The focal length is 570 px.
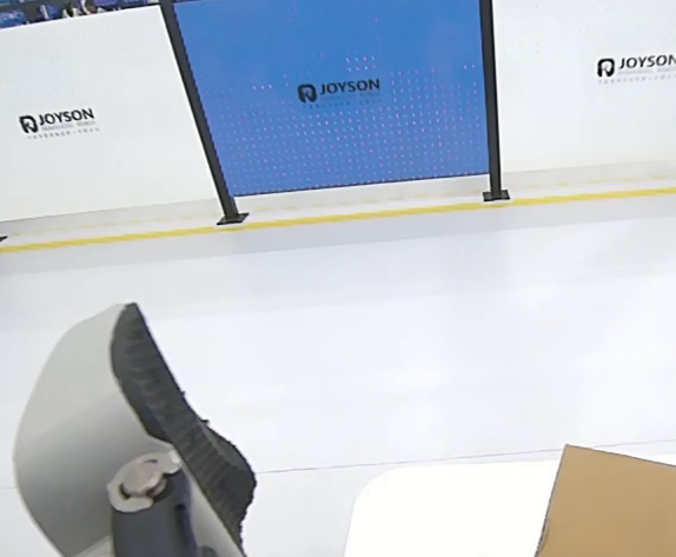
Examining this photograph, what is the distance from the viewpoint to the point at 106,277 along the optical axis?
2.694 metres

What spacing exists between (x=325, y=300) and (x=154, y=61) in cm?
148.5

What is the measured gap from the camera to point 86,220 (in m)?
3.388

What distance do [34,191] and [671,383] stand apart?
3112mm

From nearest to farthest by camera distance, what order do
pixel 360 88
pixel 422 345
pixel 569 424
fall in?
pixel 569 424, pixel 422 345, pixel 360 88

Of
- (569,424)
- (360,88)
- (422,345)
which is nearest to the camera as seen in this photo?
(569,424)

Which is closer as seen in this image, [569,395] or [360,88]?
[569,395]

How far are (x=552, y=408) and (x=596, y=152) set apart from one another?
1.756 metres

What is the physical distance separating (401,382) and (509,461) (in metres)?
0.444

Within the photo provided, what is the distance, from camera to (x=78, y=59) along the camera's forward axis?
2.883 metres

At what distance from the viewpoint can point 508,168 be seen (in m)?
2.814

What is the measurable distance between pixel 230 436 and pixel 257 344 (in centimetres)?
43.7

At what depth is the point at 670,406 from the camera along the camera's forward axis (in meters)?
1.346

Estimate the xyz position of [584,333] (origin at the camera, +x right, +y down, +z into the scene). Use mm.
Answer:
(787, 174, 1708)

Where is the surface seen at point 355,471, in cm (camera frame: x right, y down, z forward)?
(3.8, 47.6, 138.5)

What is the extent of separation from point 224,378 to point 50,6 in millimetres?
2078

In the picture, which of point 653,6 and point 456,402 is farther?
point 653,6

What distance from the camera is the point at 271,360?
188.4 cm

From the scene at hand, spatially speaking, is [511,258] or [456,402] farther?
[511,258]

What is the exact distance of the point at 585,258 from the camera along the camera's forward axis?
84.30 inches

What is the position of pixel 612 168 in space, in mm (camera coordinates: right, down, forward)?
(1418, -587, 2772)

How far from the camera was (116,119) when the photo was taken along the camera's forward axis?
2.984m

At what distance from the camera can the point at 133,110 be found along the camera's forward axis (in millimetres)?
2951
